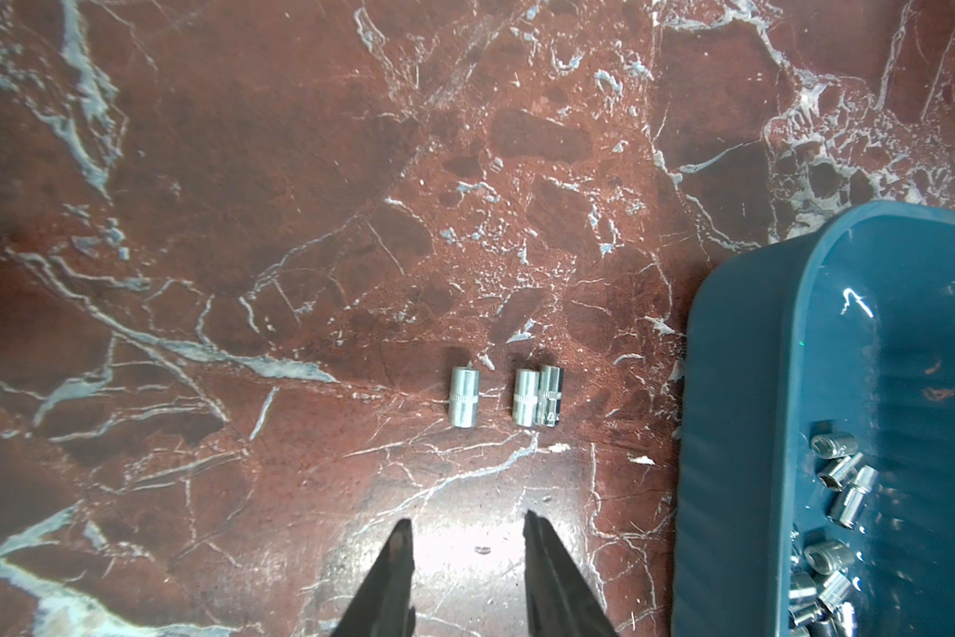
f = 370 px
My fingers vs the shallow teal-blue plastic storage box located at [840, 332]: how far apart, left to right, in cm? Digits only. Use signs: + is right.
22.6
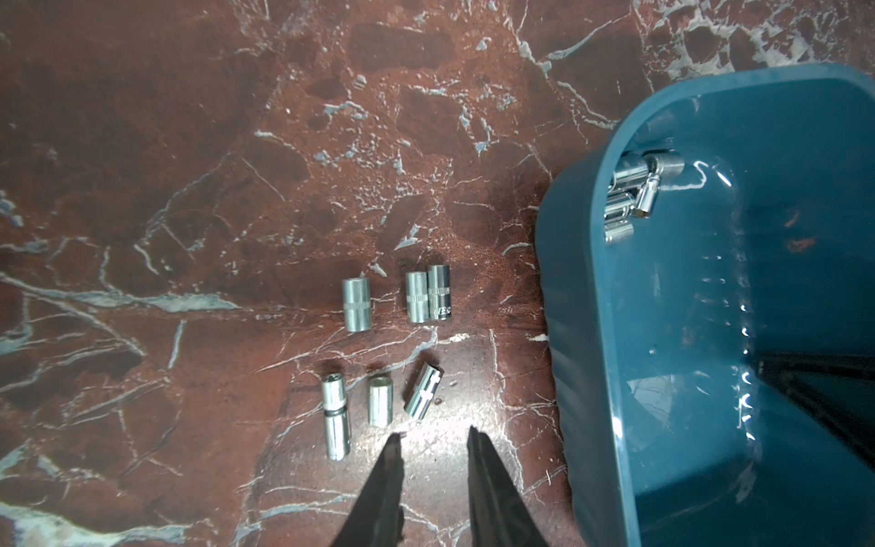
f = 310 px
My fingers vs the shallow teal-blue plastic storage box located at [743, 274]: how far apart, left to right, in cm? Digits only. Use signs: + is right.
19.6
